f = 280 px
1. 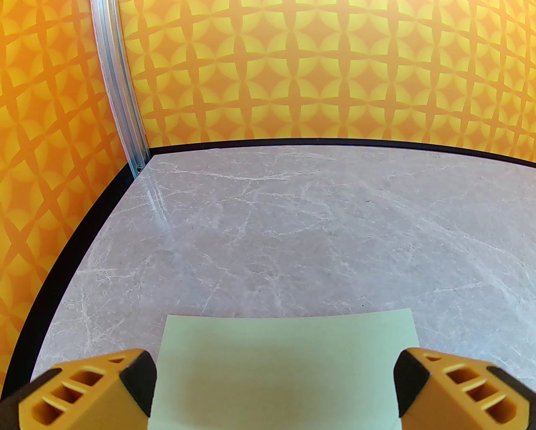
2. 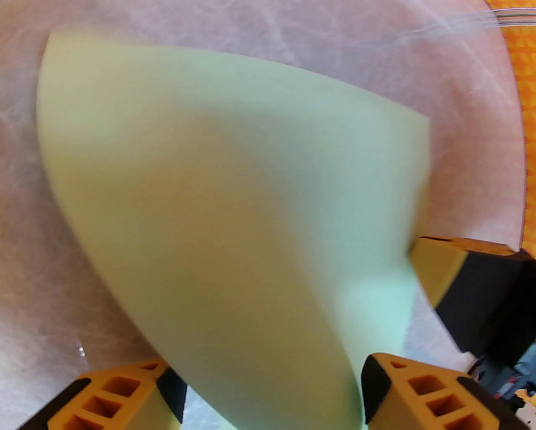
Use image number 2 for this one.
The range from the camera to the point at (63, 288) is 7.3 centimetres.
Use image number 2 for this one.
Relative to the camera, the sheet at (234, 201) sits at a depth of 9.7 centimetres.
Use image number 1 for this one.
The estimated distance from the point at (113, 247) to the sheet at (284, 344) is 20.7 centimetres.
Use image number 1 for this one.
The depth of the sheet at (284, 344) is 18.6 centimetres.
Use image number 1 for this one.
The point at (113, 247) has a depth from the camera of 27.3 centimetres.
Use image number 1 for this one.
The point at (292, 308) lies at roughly 20.8 centimetres from the camera.
